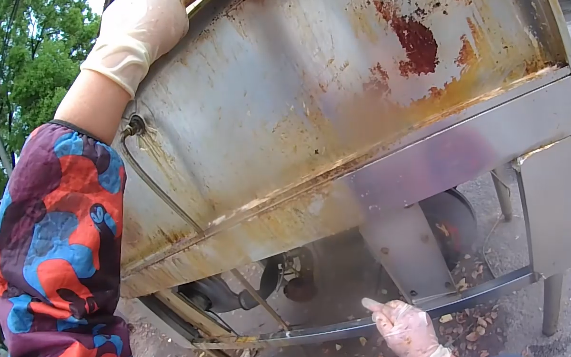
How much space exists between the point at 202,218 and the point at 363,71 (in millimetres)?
410

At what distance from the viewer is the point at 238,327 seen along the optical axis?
1.55 meters

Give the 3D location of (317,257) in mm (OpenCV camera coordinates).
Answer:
(135, 344, 1243)

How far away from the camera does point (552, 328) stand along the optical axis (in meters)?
0.47

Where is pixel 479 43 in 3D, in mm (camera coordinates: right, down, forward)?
(228, -172, 271)

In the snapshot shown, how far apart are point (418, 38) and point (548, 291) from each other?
63.5 centimetres

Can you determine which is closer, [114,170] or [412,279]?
[114,170]

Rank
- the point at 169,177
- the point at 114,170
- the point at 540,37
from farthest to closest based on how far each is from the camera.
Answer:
the point at 169,177 > the point at 540,37 > the point at 114,170

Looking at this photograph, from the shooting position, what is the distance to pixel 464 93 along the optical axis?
0.31 metres

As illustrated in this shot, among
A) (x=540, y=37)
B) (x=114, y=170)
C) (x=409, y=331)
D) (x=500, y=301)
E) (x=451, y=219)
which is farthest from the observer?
(x=500, y=301)

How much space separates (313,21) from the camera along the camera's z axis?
33.1cm

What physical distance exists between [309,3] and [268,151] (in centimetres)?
22.3

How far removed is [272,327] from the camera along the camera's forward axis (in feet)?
4.59

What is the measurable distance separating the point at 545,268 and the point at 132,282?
3.400ft

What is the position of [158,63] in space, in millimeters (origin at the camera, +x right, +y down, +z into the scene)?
(-218, -186, 423)

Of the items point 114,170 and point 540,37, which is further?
point 540,37

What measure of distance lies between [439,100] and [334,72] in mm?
141

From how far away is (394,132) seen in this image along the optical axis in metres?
0.37

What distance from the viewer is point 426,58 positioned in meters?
0.31

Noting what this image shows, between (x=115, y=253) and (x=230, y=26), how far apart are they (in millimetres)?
314

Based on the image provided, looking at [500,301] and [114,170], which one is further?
[500,301]

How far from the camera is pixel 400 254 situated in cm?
43.2

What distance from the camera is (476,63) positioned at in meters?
0.28
